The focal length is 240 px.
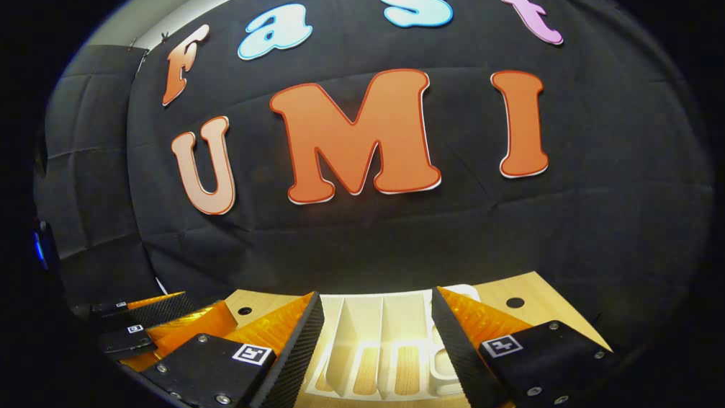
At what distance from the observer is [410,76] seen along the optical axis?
1.347ft

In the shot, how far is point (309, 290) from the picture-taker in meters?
0.674

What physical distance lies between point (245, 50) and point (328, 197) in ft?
1.769

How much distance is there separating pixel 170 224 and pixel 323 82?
75.4 cm

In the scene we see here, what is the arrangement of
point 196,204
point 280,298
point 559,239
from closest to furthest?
point 559,239
point 196,204
point 280,298

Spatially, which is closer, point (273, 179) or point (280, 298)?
point (273, 179)

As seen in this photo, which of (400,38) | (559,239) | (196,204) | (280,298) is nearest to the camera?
(400,38)

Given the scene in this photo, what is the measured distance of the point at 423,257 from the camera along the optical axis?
0.567 m

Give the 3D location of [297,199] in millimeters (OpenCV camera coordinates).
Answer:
(-154, -12, 535)

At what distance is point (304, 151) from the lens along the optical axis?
489 millimetres

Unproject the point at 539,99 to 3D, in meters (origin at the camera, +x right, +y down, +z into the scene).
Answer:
(0.427, -0.281, 0.380)

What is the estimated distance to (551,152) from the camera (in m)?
0.416

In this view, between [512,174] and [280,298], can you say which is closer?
[512,174]

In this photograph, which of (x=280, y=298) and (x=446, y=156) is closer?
(x=446, y=156)

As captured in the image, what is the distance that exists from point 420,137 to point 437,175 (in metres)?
0.099

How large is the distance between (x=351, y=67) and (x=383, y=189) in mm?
319

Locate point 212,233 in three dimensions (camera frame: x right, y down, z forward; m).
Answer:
(-0.488, 0.113, 0.633)

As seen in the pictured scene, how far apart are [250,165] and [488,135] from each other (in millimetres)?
573

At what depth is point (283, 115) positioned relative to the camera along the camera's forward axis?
1.546 ft

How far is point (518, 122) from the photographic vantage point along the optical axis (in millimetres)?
408

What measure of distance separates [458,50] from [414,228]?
1.618 feet

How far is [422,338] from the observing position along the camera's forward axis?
1.382 feet

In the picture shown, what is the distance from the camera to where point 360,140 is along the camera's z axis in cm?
46.3
